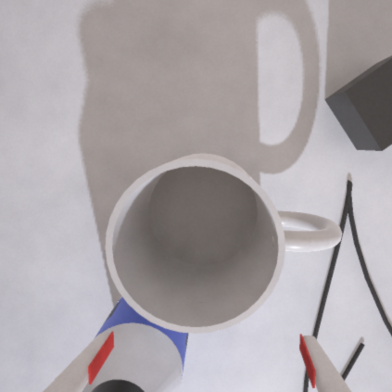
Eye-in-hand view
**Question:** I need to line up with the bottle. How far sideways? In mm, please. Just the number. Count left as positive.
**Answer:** +35

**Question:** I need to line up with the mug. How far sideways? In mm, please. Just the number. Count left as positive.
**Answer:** +10

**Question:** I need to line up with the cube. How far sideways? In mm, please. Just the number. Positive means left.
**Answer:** -93

